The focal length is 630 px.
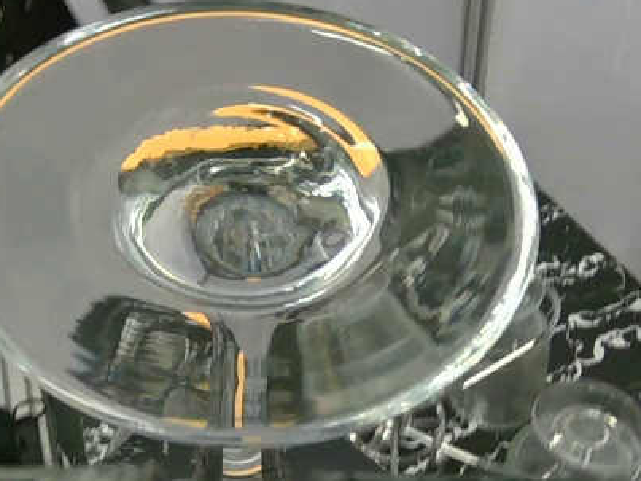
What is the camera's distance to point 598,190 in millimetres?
818

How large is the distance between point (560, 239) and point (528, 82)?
21.2 centimetres

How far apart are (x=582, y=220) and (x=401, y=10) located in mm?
367

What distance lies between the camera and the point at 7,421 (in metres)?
0.626

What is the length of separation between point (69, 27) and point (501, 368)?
0.328 m

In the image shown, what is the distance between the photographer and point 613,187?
0.790m

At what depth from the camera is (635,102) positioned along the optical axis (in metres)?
0.709

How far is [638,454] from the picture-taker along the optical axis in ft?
1.058

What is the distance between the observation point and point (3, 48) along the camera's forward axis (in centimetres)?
28.7

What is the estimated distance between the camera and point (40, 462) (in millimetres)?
693

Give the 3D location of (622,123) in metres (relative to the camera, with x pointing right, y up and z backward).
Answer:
(0.333, 0.129, -0.737)

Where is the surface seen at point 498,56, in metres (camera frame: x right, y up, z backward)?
(0.243, 0.252, -0.905)

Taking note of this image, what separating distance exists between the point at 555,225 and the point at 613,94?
20.3 centimetres

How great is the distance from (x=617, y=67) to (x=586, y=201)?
194 millimetres

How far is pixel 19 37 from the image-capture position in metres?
0.293

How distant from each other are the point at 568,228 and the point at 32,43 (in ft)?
2.464

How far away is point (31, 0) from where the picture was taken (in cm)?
29.0

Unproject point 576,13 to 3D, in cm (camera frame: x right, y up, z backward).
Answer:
(28.2, 25.1, -74.0)
